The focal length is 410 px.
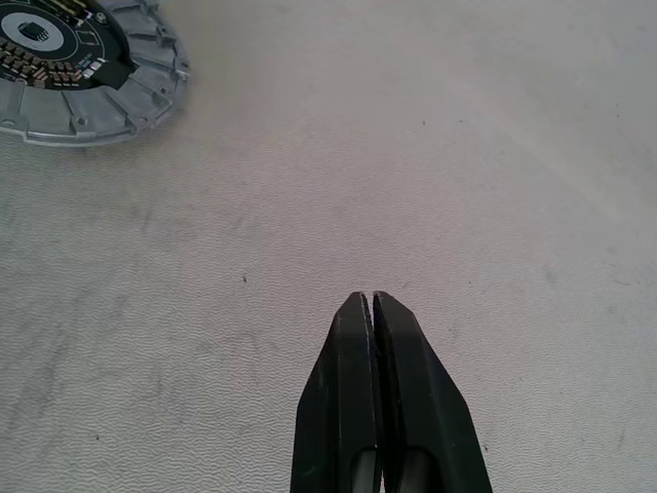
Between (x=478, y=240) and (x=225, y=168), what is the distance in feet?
0.448

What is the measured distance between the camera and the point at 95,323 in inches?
5.43

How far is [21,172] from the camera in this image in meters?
0.145

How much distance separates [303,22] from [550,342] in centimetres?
22.2

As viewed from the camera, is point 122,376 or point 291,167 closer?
point 122,376

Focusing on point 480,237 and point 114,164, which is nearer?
point 114,164

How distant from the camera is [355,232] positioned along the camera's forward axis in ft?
0.622

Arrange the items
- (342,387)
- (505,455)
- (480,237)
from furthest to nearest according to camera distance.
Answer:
(480,237)
(505,455)
(342,387)

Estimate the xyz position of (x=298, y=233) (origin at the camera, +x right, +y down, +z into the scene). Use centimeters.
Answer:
(-1.1, -0.5, 17.9)

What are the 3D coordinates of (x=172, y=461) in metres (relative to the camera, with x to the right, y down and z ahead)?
(-0.050, 0.071, 0.131)

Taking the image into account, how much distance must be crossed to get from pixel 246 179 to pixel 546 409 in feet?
0.585

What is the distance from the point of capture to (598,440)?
0.198 metres

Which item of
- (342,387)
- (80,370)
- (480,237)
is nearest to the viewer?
(342,387)

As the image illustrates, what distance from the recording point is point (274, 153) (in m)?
0.189

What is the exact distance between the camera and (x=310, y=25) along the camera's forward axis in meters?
0.231

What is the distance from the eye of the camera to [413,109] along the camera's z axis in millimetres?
240

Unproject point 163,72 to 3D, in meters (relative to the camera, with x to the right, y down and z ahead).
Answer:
(-0.066, -0.071, 0.164)

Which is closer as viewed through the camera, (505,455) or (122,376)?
(122,376)

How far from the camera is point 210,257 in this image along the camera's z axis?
0.161 meters

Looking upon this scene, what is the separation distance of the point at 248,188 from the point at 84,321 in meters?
0.082

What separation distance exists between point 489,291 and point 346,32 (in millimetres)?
172

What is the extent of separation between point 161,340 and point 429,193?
0.150 meters

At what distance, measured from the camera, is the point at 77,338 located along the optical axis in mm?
134
